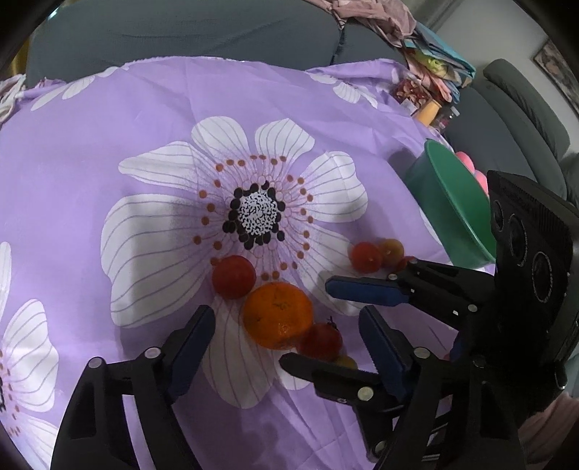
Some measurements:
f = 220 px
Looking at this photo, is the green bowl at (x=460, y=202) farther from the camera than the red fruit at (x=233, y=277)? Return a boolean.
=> true
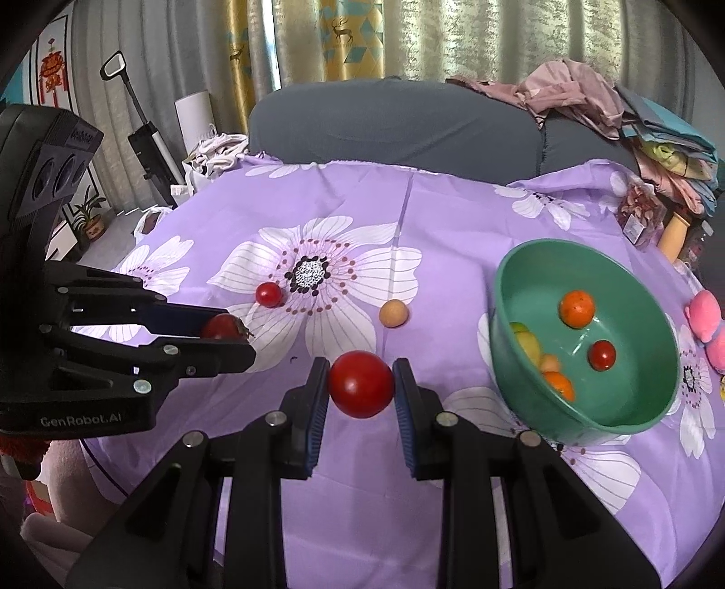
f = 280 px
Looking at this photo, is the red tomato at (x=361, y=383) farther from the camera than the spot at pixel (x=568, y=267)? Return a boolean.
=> false
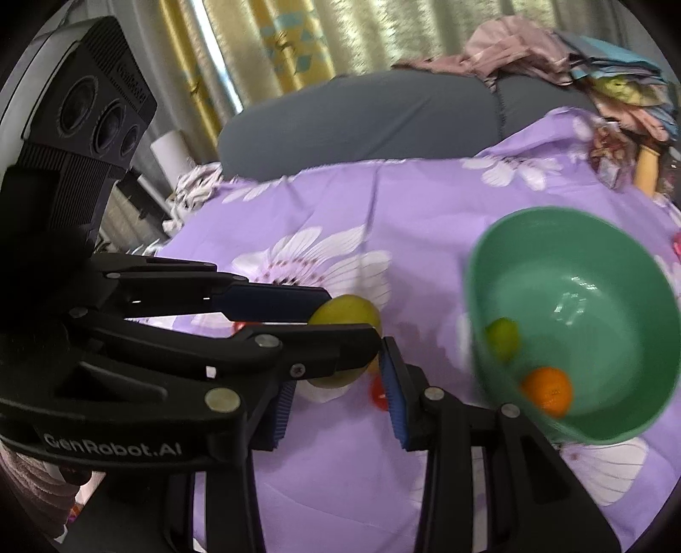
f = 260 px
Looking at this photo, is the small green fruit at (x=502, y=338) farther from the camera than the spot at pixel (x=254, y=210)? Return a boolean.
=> false
